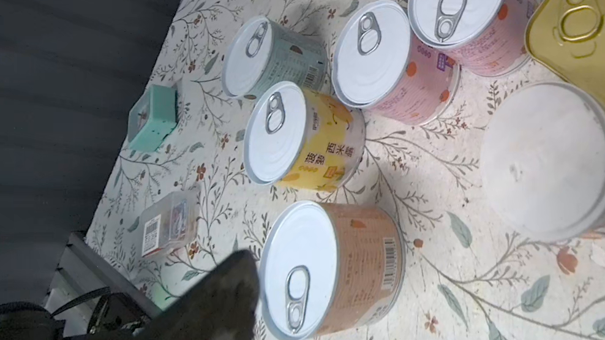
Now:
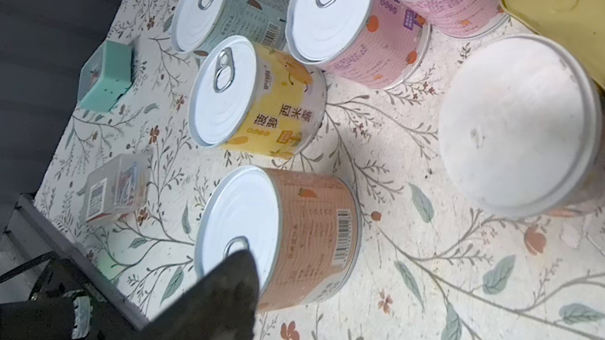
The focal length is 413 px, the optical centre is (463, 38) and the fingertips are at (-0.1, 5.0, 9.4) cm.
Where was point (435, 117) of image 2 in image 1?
[470, 151]
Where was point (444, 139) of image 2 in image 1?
[485, 174]
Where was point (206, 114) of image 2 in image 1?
[260, 153]
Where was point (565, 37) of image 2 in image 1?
[585, 79]
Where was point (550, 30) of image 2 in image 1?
[572, 74]
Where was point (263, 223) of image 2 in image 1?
[321, 253]
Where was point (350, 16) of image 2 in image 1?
[391, 63]
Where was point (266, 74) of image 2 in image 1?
[314, 116]
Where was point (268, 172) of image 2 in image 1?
[323, 206]
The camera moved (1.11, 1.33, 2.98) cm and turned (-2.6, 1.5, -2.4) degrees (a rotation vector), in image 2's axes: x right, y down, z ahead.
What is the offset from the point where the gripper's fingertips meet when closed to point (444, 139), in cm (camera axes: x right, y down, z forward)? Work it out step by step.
Match in image 1: (485, 174)
Lens distortion: small
Without the rotation = (485, 174) rotated by (2.6, -1.5, 2.4) degrees = (469, 154)
Shift in x = 469 − 444 = 25 px
Pixels from centre = 469 − 463 = 6 px
Depth = (focal length × move right − pixels from centre × move ahead) / shift = (413 × 1.11 − 6 × 2.98) / 25 = (458.43 − 17.88) / 25 = 440.55 / 25 = 17.6 cm
Right of the camera ≈ -0.8 cm
Down from the camera ≈ 4.0 cm
From the fingertips = (right, down, depth) − fingertips = (-0.8, 4.0, 17.6) − (-0.1, 5.0, 9.4) = (-0.7, -1.0, 8.2) cm
Is that point where the fingertips would close? no
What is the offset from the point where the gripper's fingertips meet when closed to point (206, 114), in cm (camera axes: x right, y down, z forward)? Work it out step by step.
Match in image 1: (260, 153)
Lens distortion: small
Without the rotation = (260, 153) rotated by (2.6, -1.5, 2.4) degrees = (244, 126)
Shift in x = 244 − 206 = 38 px
Pixels from centre = 244 − 463 = -219 px
Depth = (focal length × move right − pixels from centre × move ahead) / shift = (413 × 1.11 − (-219) × 2.98) / 38 = (458.43 − (-652.62)) / 38 = 1111.05 / 38 = 29.2 cm
Right of the camera ≈ -18.1 cm
Down from the camera ≈ 5.0 cm
From the fingertips = (right, down, depth) − fingertips = (-18.1, 5.0, 29.2) − (-0.1, 5.0, 9.4) = (-18.0, 0.0, 19.8) cm
Is that point where the fingertips would close? no
